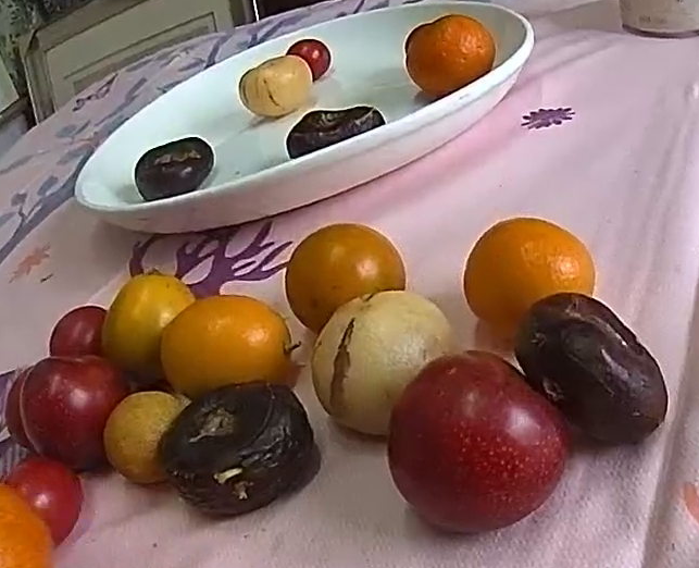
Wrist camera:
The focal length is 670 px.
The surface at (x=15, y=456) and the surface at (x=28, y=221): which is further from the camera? surface at (x=28, y=221)
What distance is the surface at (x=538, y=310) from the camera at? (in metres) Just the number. 0.153
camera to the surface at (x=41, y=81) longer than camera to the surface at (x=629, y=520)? Yes.
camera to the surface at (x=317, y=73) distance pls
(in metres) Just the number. 0.433
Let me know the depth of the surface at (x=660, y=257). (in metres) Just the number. 0.203
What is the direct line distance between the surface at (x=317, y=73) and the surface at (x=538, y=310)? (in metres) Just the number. 0.323
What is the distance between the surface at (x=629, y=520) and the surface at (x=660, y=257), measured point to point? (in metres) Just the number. 0.101
